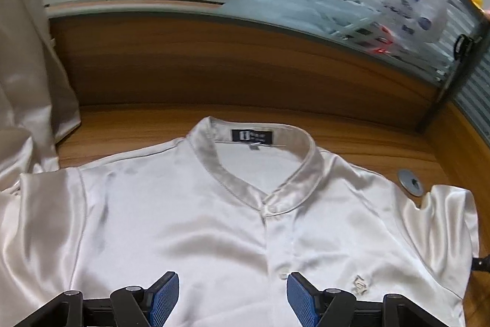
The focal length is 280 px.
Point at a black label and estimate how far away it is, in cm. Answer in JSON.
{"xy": [238, 135], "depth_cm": 29.8}
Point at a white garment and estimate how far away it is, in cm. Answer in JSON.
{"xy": [203, 206], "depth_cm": 23.4}
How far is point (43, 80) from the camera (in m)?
0.206
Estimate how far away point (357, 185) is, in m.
0.300
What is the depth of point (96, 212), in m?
0.206
